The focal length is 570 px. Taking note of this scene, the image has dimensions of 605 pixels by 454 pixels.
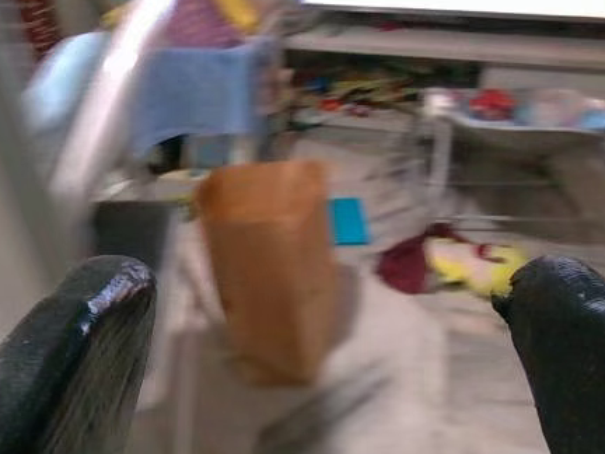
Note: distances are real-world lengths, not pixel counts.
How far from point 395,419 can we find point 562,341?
957mm

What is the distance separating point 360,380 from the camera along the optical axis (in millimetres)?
1045

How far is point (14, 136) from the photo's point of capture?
309 mm

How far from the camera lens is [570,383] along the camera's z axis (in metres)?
0.080

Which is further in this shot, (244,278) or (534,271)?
(244,278)

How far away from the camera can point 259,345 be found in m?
1.001

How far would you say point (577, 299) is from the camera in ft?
0.268

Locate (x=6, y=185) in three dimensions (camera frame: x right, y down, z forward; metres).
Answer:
(-0.170, -0.024, 0.319)

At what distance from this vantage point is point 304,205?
92.3 centimetres

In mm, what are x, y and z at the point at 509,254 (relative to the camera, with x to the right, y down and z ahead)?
(447, 61, 1223)

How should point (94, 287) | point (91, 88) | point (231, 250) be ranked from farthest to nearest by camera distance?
point (231, 250) → point (91, 88) → point (94, 287)

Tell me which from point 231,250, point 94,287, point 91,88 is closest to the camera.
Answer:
point 94,287

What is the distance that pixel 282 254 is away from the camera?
35.46 inches

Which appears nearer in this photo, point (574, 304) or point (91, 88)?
point (574, 304)

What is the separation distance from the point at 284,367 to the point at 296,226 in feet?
0.958

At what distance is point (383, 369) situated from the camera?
3.495 feet

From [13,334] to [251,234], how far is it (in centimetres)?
82.1

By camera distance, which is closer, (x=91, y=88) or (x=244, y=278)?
(x=91, y=88)

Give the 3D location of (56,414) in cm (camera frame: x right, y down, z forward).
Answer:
(-2.7, 2.1, 6.0)

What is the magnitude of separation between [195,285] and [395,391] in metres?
0.414

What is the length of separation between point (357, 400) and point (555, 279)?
97.2 cm

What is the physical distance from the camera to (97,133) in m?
0.402
